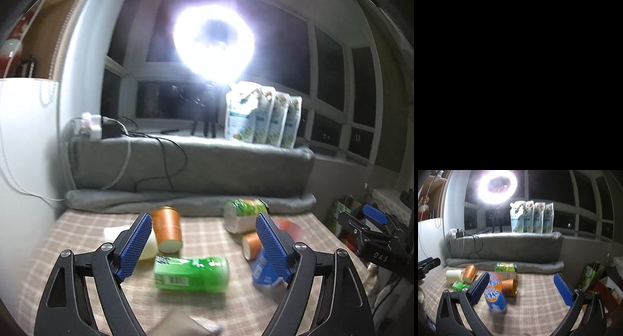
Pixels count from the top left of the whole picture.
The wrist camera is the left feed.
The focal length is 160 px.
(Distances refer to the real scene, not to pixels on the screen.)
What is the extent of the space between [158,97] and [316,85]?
4.870ft

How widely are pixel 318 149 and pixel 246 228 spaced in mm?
1528

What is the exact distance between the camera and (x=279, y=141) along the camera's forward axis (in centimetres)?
57.1

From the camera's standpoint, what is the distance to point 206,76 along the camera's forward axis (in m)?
0.451

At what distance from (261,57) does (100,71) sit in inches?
46.87

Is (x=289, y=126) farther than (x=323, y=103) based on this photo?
No

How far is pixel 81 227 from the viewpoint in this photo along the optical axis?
11.86 inches

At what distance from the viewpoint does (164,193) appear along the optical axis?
1.433 ft

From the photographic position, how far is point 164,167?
0.421 m

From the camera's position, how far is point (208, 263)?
222 mm

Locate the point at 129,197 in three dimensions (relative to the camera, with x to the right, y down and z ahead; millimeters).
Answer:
(-206, 73, 405)

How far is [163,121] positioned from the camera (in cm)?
112.4

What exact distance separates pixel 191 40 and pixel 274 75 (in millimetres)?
1032

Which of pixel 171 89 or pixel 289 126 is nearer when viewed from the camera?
pixel 289 126

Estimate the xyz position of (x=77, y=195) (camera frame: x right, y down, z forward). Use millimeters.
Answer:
(-371, 71, 354)

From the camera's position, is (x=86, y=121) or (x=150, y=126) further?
(x=150, y=126)

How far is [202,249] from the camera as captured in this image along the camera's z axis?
12.79 inches

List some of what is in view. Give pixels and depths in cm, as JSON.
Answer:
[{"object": "green bottle", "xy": [192, 270], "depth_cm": 21.1}]
